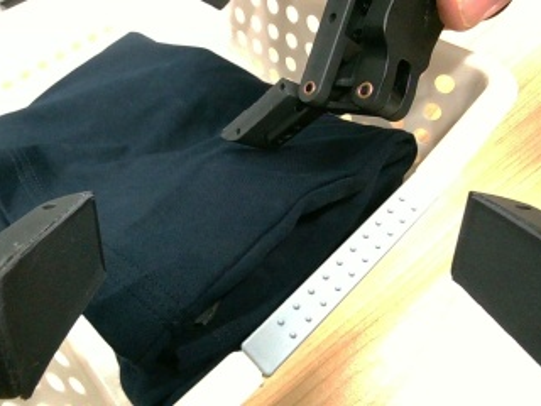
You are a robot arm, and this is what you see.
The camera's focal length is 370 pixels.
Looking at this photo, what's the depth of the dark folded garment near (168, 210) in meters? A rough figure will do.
About 0.13 metres.
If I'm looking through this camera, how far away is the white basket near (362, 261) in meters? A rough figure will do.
About 0.11 metres.
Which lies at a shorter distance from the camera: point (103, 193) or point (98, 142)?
Point (103, 193).
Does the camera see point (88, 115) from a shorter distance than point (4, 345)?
No.
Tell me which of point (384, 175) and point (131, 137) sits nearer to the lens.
Point (384, 175).
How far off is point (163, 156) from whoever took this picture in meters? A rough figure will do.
About 0.18 metres.
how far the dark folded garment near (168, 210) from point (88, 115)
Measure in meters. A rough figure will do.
About 0.10 metres.
